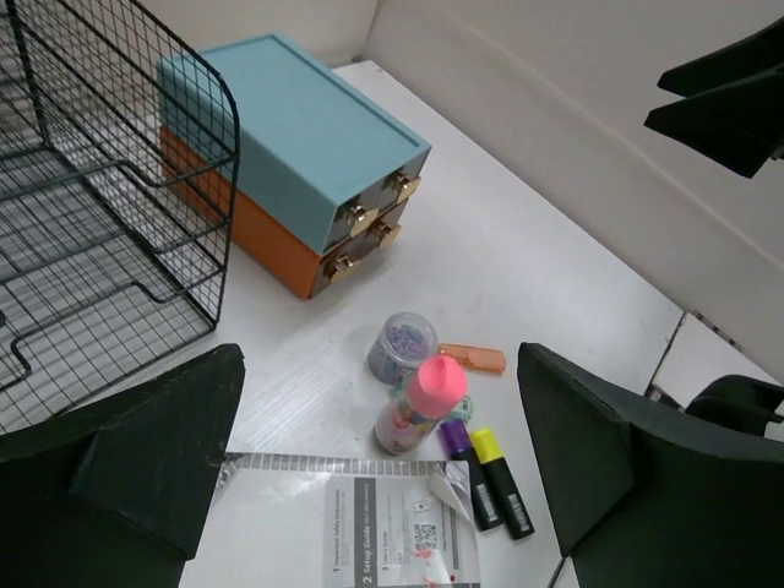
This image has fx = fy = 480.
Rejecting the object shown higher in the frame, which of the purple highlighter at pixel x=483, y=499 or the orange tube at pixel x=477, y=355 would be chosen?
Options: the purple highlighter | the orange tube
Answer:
the purple highlighter
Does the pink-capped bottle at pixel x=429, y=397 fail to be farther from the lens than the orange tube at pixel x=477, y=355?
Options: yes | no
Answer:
yes
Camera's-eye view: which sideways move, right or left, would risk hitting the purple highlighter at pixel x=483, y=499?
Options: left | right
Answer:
right
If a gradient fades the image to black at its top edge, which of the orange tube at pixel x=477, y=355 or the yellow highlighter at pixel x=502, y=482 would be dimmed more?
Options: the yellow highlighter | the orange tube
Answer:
the orange tube
